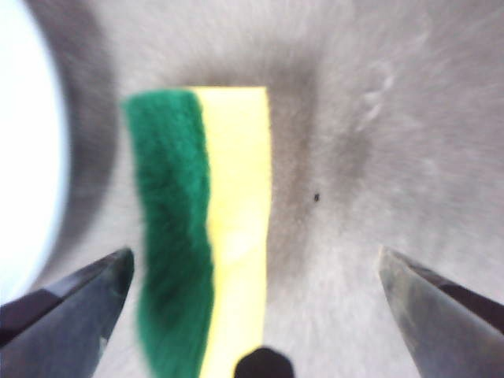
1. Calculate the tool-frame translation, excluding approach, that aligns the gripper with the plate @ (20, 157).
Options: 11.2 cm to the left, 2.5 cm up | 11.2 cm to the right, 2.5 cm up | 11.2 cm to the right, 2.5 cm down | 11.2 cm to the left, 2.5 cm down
11.2 cm to the left, 2.5 cm up
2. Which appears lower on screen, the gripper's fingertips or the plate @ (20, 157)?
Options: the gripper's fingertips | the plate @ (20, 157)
the gripper's fingertips
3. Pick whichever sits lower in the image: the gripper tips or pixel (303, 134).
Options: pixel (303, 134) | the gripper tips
the gripper tips
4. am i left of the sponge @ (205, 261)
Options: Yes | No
No
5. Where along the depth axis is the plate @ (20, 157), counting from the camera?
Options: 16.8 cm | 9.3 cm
16.8 cm
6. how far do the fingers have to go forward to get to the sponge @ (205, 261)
0.8 cm
